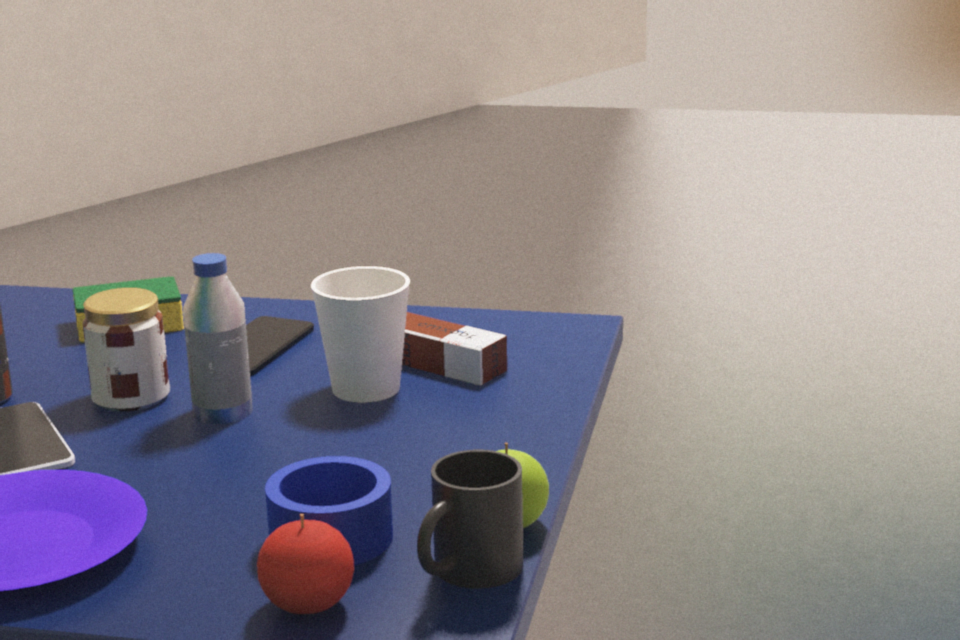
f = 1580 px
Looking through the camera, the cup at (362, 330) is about 1.45 m away.
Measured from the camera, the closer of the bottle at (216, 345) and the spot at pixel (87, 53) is the bottle at (216, 345).
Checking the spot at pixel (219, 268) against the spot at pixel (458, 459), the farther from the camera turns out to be the spot at pixel (219, 268).
